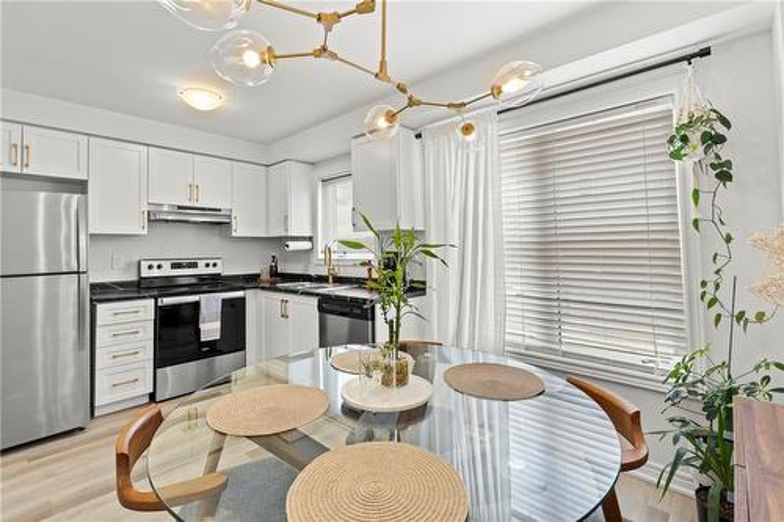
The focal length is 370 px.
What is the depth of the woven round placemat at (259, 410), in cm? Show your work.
Edges: (206, 420), (328, 400)
Real size ≈ 39.3 cm
Size in the image = √((328 - 206)² + (420 - 400)²) = 124 px
Depth = focal length × real size / size in the image = 370 × 39.3 / 124 = 117.3 cm
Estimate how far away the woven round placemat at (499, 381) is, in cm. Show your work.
Edges: (442, 377), (544, 386)
Real size ≈ 39.3 cm
Size in the image = √((544 - 442)² + (386 - 377)²) = 102 px
Depth = focal length × real size / size in the image = 370 × 39.3 / 102 = 142.6 cm
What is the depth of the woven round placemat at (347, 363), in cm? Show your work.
Edges: (330, 359), (366, 360)
Real size ≈ 16.3 cm
Size in the image = √((366 - 330)² + (360 - 359)²) = 36 px
Depth = focal length × real size / size in the image = 370 × 16.3 / 36 = 167.5 cm
